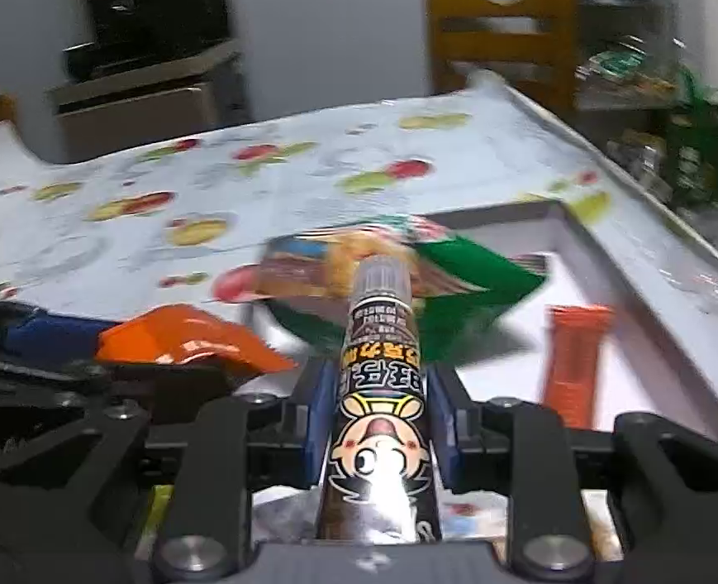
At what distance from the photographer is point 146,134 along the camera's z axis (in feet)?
4.24

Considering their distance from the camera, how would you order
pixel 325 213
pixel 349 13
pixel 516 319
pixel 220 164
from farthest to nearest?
1. pixel 349 13
2. pixel 220 164
3. pixel 325 213
4. pixel 516 319

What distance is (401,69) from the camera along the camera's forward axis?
61.97 inches

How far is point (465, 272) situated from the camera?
29.3cm

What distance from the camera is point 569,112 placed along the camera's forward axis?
4.463 feet

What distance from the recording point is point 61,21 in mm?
1538

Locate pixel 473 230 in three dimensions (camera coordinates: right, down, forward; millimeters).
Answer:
(74, -39, 390)

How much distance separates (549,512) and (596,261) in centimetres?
28.5

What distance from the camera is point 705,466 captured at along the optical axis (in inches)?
2.90

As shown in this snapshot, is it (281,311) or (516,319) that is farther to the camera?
(516,319)

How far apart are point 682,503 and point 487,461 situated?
3.8 centimetres

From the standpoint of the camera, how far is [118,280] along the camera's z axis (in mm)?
479

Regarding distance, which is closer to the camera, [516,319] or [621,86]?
[516,319]

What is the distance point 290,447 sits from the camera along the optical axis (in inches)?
3.71

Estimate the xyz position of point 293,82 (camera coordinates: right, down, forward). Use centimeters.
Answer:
(-18.1, -57.2, 160.8)

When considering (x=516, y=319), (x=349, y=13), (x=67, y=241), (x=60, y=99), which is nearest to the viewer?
(x=516, y=319)

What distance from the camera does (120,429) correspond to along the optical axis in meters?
0.09

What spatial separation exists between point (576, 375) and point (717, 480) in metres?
0.21

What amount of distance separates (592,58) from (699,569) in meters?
1.54

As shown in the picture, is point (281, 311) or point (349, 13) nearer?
point (281, 311)

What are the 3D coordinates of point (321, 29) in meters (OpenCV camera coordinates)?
(-0.102, -0.696, 1.529)

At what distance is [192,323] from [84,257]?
0.39 metres

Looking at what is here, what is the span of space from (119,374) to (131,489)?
9.7cm
